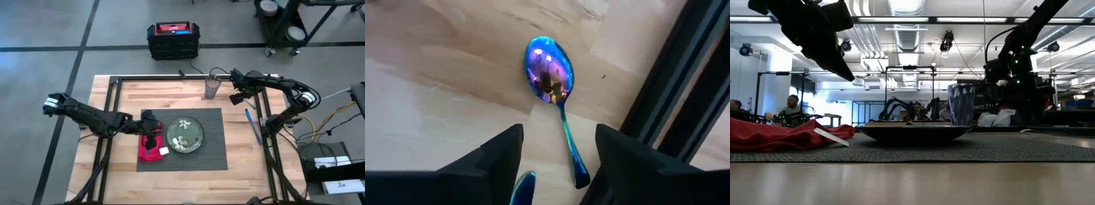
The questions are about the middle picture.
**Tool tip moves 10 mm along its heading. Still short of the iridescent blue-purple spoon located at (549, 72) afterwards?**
Yes.

